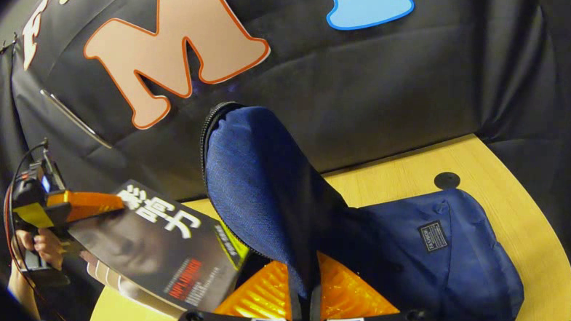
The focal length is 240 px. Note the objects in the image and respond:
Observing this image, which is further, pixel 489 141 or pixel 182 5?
pixel 489 141

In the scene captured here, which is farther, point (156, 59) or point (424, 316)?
point (156, 59)

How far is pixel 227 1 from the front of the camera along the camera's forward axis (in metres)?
0.31

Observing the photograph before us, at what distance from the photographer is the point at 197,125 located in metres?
0.48

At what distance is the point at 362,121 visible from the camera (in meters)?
0.44

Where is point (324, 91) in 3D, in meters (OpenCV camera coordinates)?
(0.071, -0.146, 0.409)

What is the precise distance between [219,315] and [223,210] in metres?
0.06

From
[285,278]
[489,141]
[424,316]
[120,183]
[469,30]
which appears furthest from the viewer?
[120,183]

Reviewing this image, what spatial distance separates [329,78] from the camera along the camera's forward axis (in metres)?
0.39

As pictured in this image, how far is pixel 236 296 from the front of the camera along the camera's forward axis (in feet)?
0.29

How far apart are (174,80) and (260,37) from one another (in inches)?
7.74

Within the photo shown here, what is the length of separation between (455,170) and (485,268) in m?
0.27

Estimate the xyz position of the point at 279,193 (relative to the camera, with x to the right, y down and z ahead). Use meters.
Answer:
(-0.003, 0.020, 0.122)

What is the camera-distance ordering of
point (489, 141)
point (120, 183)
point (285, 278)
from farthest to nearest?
point (120, 183) > point (489, 141) > point (285, 278)

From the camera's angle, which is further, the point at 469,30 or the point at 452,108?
the point at 452,108

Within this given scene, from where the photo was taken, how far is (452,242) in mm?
224

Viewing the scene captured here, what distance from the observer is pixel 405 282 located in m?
0.22

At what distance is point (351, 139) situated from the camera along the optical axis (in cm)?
47.0

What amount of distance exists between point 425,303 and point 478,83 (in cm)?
47.0

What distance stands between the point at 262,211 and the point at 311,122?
1.204 ft

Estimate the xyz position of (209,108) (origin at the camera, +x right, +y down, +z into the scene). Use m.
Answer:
(-0.158, -0.119, 0.453)

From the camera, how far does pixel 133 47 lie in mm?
356

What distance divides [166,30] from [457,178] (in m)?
0.66
